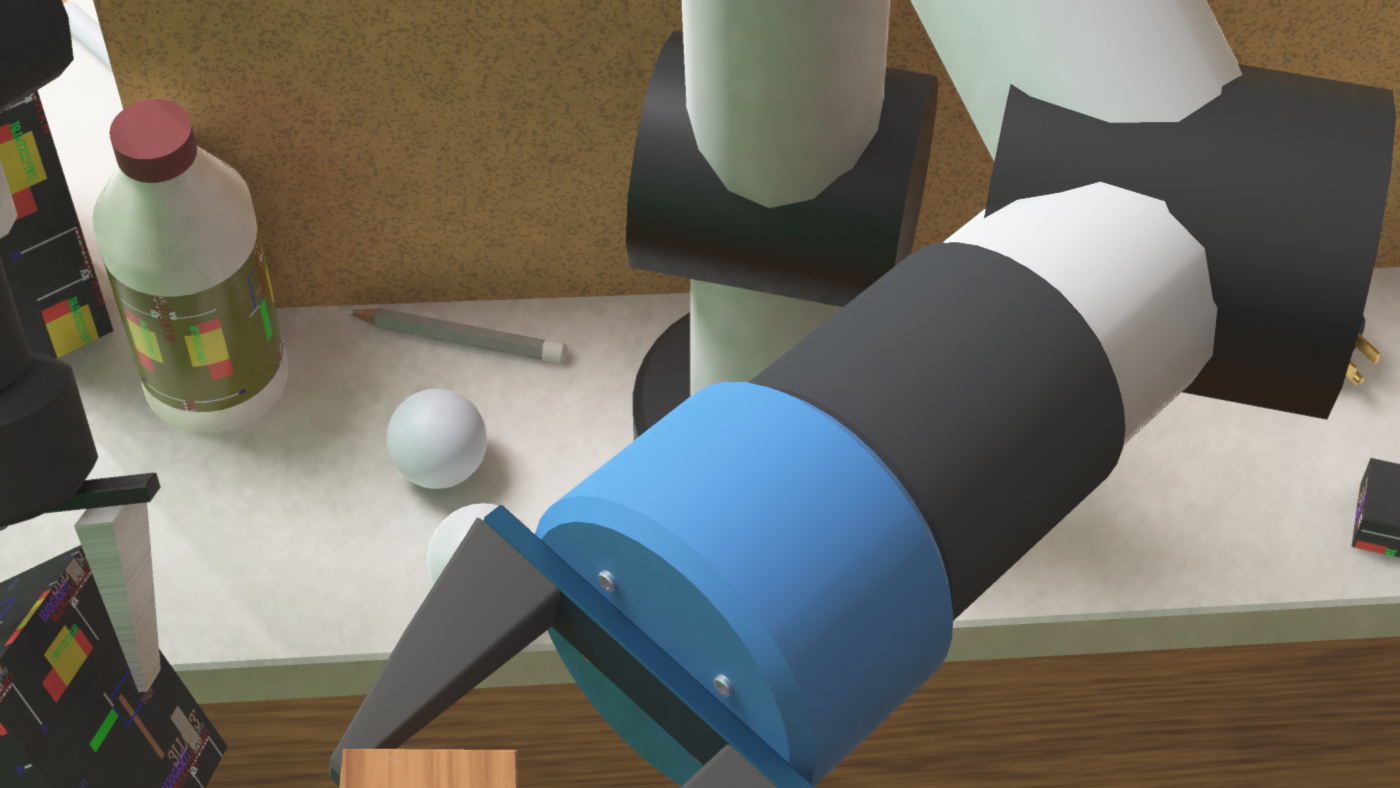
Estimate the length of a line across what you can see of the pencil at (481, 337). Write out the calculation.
True size ~ 9.7 cm
Opposite edges: (346, 310), (566, 354)
Size in pixels = sqrt((566 - 346)**2 + (354 - 310)**2) = 224 px
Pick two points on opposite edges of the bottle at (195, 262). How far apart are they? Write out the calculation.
True size ~ 5.9 cm
Opposite edges: (112, 287), (260, 243)
Size in pixels = sqrt((260 - 112)**2 + (287 - 243)**2) = 154 px
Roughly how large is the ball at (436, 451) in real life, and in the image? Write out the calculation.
True size ~ 3.9 cm
Opposite edges: (436, 389), (436, 488)
Size in pixels = 488 - 389 = 99 px
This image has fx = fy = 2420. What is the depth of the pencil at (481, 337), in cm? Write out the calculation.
Distance = focal length * true size / size in pixels = 2420 * 9.7 / 224 = 104.8 cm
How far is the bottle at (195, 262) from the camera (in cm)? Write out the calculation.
Distance = focal length * true size / size in pixels = 2420 * 5.9 / 154 = 92.7 cm
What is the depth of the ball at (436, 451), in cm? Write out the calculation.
Distance = focal length * true size / size in pixels = 2420 * 3.9 / 99 = 95.3 cm
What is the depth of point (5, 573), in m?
0.949
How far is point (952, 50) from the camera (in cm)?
60.7
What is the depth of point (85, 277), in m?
0.987
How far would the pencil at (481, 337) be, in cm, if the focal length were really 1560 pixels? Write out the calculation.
Distance = focal length * true size / size in pixels = 1560 * 9.7 / 224 = 67.6 cm
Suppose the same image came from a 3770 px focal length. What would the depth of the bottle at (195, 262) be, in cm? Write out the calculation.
Distance = focal length * true size / size in pixels = 3770 * 5.9 / 154 = 144.4 cm
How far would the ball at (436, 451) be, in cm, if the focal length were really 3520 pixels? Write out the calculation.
Distance = focal length * true size / size in pixels = 3520 * 3.9 / 99 = 138.7 cm
